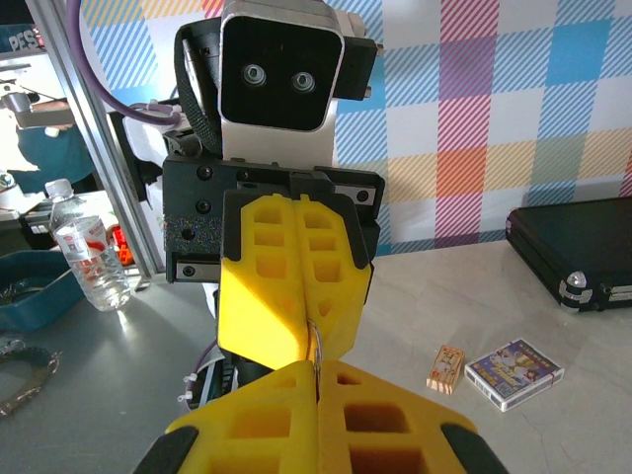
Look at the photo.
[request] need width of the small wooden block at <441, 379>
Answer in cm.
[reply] Around 2.9 cm, I'd say.
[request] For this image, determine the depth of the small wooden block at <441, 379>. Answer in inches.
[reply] It's about 17.5 in away.
